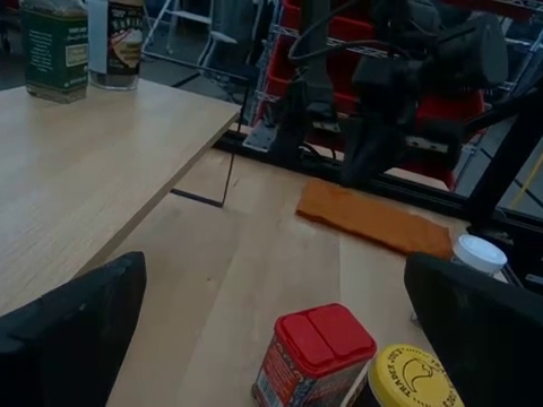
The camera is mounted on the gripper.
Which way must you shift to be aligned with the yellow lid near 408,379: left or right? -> Right, that's it.
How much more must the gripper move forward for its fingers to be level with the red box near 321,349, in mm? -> Looks like 96mm.
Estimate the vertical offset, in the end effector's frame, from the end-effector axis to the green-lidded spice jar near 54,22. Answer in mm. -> Shift 97mm up.
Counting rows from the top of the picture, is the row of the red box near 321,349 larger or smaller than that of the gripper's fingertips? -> The row number is larger for the red box near 321,349.
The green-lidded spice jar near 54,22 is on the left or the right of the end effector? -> Pretty sure it's left.
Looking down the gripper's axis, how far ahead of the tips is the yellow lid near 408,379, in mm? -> It's 58mm.
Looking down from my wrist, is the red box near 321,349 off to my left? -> Nope.
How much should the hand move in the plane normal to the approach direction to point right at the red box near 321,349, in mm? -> Go 40mm right and 113mm down.
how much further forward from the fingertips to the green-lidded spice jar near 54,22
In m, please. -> 0.240m from the fingertips.
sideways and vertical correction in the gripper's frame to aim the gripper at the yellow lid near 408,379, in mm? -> You'd move 79mm right and 101mm down.
